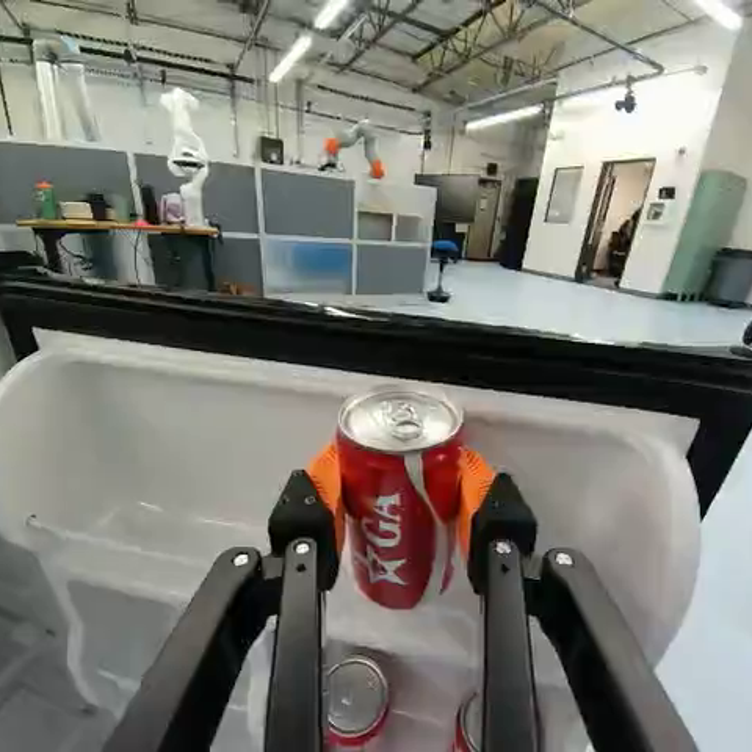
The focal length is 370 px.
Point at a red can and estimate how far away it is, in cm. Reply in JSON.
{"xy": [400, 431], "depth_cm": 16.0}
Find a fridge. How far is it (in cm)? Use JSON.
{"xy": [97, 434], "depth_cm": 25.5}
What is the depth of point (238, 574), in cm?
11.5
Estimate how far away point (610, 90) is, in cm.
659.3
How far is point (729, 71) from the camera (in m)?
5.33
